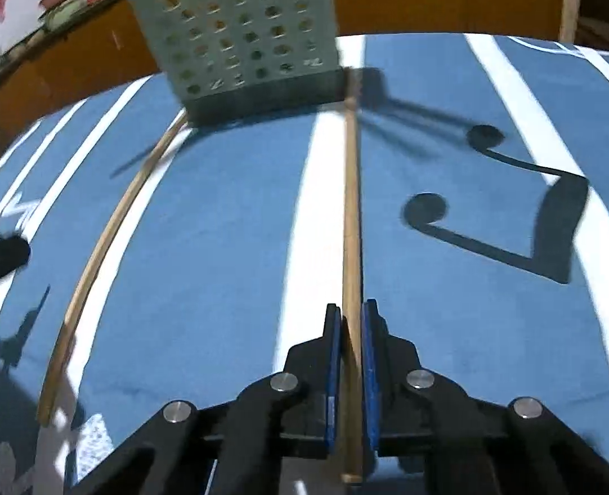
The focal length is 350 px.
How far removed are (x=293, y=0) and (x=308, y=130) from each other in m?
0.087

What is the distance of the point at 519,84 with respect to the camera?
0.209 meters

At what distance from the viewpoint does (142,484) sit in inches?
2.12

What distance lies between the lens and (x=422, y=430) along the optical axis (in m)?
0.065

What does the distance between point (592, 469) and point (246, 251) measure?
157 millimetres

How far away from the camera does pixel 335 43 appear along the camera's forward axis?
20.0cm

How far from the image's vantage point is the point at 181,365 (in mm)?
137

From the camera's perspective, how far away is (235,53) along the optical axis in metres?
0.206

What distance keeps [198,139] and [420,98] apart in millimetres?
164

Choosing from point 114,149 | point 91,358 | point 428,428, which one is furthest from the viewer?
point 114,149

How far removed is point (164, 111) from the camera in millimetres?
292

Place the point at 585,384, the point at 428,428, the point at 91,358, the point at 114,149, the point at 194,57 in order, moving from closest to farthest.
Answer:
1. the point at 428,428
2. the point at 585,384
3. the point at 91,358
4. the point at 194,57
5. the point at 114,149

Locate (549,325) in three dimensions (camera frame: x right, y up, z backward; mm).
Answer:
(94, -32, -108)

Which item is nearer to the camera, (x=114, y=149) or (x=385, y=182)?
(x=385, y=182)

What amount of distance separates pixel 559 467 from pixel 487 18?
148.2 cm

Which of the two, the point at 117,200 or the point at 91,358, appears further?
the point at 117,200

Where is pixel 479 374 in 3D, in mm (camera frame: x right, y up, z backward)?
(61, -47, -107)

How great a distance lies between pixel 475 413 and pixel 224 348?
10.3 cm

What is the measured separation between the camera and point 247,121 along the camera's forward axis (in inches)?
9.55

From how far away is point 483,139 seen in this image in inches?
7.05

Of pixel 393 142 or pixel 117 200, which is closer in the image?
pixel 393 142

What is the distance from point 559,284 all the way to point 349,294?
0.295ft

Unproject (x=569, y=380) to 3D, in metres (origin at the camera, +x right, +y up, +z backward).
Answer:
(0.095, -0.052, -0.093)
